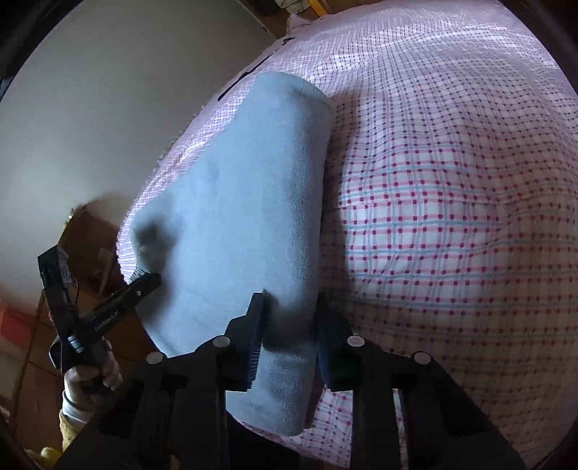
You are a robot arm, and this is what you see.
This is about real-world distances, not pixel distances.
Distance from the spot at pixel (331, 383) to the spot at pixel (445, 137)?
approx. 12.5 centimetres
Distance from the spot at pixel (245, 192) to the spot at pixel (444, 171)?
approx. 11.7 centimetres
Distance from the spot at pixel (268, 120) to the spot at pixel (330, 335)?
approx. 13.0 centimetres
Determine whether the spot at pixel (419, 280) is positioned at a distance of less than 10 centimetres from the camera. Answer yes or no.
yes
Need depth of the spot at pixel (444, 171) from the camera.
approx. 8.1 centimetres
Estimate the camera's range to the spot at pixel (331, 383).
approx. 6.3 centimetres
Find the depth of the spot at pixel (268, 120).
approx. 13.0 centimetres
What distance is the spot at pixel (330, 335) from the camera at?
approx. 8.2 centimetres
